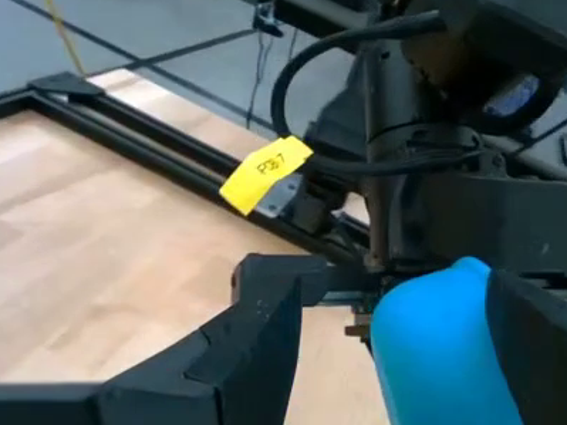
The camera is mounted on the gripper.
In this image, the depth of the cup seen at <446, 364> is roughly 103 millimeters.
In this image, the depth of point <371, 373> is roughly 412 millimeters.
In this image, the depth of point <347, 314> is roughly 462 millimeters.
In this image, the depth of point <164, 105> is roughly 669 millimeters.
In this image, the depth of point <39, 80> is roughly 609 millimeters.
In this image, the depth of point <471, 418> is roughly 100 millimeters.
